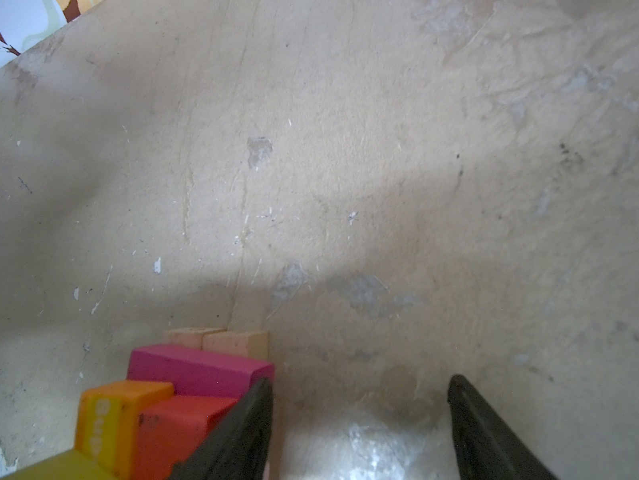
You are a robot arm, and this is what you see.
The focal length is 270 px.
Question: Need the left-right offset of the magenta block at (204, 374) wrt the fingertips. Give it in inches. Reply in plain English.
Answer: Measured sideways from the fingers, the position of the magenta block at (204, 374) is 2.2 inches to the left.

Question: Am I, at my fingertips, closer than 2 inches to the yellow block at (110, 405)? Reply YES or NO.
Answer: NO

